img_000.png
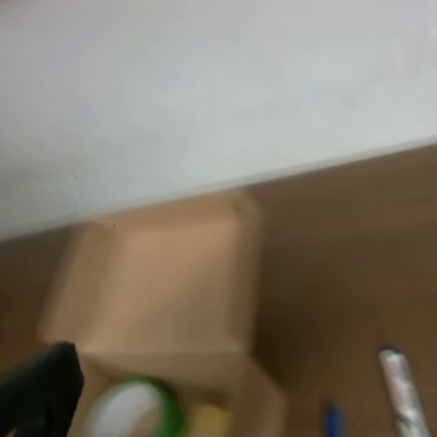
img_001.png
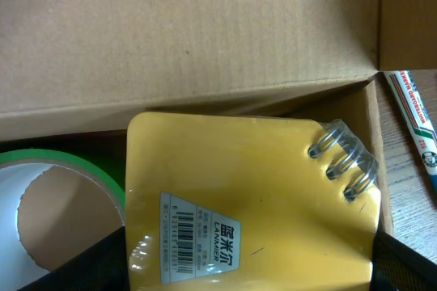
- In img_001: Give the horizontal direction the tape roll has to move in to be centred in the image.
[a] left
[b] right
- b
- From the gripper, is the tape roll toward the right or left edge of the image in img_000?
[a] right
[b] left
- b
